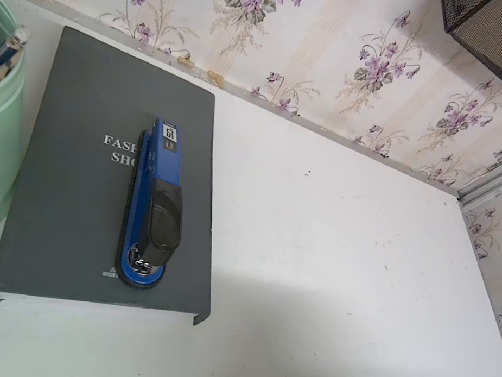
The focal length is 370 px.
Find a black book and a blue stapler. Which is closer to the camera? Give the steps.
Black book: pixel (107, 93), depth ≈ 37.3 cm
Blue stapler: pixel (151, 240), depth ≈ 27.3 cm
Compare the depths: 27.3 < 37.3
Answer: blue stapler
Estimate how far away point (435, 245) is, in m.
0.697
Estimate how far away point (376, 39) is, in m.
0.550
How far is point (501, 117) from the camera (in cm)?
70.8
